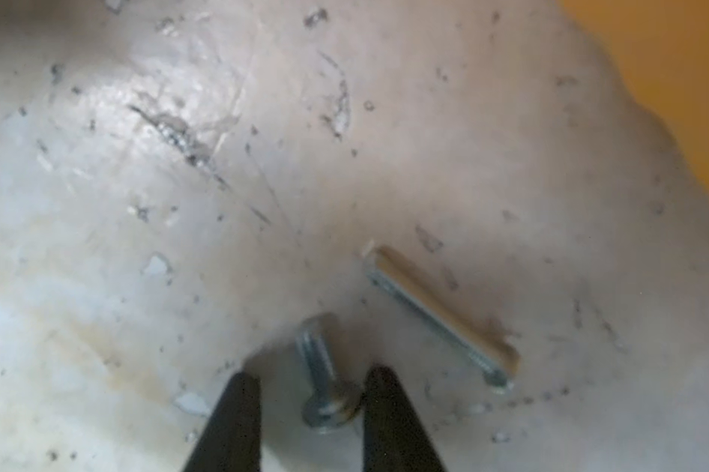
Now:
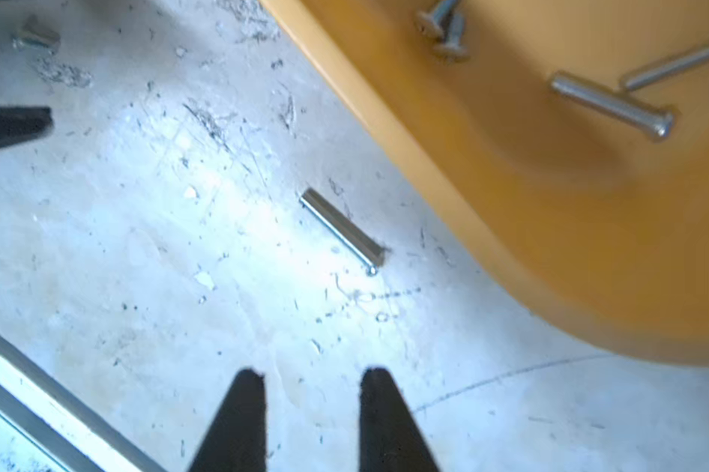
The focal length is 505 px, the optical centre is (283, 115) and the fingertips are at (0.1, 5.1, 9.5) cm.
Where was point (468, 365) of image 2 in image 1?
out of view
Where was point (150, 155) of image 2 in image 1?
[71, 204]
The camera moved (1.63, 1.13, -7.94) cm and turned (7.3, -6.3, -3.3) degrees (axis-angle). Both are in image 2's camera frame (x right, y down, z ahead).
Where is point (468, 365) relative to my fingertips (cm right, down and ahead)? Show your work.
Same point in image 1: out of view, so can't triangulate
Depth ≈ 16.2 cm
Right of the camera ≈ 5.9 cm
Down from the camera ≈ 7.5 cm
From the fingertips = (right, down, depth) − fingertips = (5.9, 7.5, 16.2) − (0.1, 5.1, 9.5) = (5.8, 2.4, 6.7) cm
Between the fingers? no
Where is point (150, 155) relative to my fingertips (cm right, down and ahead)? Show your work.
Same point in image 1: (71, 204)
Lens distortion: small
With the camera's turn undone = (71, 204) rotated by (-7.3, 6.3, 3.3) degrees = (122, 256)
Parallax in y = 256 − 155 = 101 px
Pixels from centre = 256 − 115 = 141 px
Depth = (focal length × move down − pixels from centre × move ahead) / parallax = (505 × 1.13 − 141 × (-7.94)) / 101 = (570.65 − (-1119.54)) / 101 = 1690.19 / 101 = 16.7 cm
Right of the camera = (x − centre x) × depth / focal length = (150 − 283) × 16.7 / 505 = -4.4 cm
Down from the camera = (y − centre y) × depth / focal length = (155 − 115) × 16.7 / 505 = 1.3 cm
From the fingertips = (right, down, depth) − fingertips = (-4.4, 1.3, 16.7) − (0.1, 5.1, 9.5) = (-4.5, -3.8, 7.2) cm
Between the fingers? no
